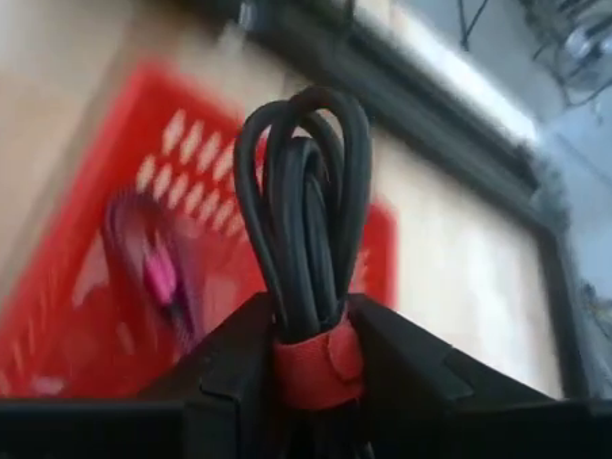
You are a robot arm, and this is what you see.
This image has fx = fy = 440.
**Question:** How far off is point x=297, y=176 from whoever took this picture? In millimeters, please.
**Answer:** 93

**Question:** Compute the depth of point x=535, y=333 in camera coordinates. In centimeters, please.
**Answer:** 34.1

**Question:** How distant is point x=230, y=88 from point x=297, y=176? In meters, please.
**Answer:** 0.160

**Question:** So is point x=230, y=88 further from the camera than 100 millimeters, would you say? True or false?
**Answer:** True

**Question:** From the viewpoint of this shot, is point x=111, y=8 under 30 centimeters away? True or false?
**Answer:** True

